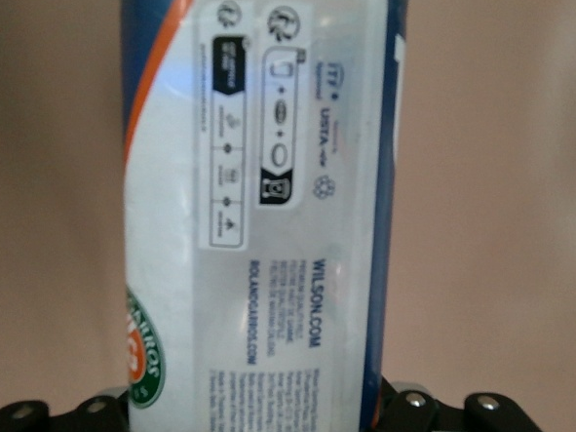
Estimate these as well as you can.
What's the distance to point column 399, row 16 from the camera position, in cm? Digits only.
7.5
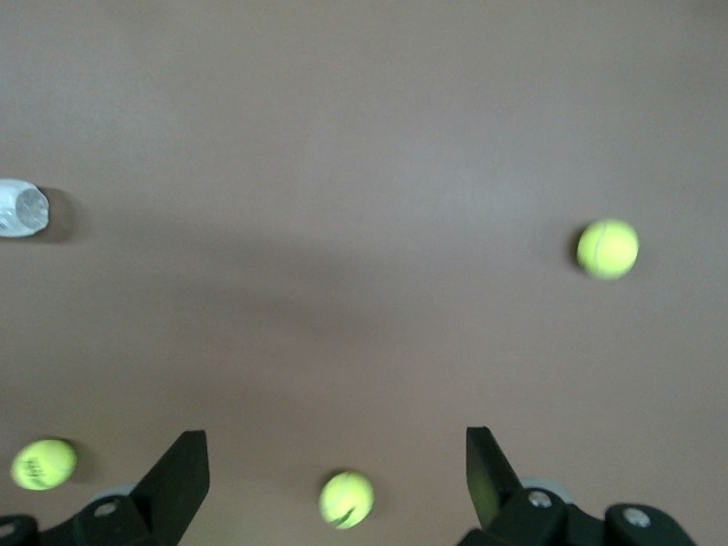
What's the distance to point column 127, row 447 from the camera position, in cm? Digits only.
66.6
